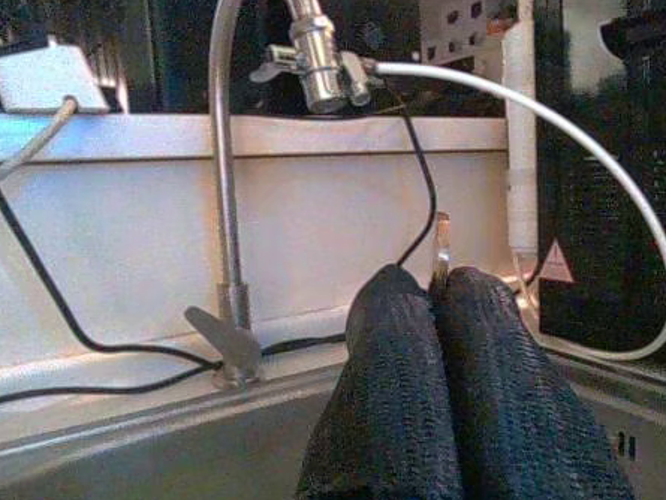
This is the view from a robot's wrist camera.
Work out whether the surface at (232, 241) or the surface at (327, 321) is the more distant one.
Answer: surface at (327, 321)
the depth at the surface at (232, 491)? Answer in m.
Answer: 0.501
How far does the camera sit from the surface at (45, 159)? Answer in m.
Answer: 0.502
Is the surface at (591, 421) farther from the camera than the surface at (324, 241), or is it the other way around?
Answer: surface at (324, 241)
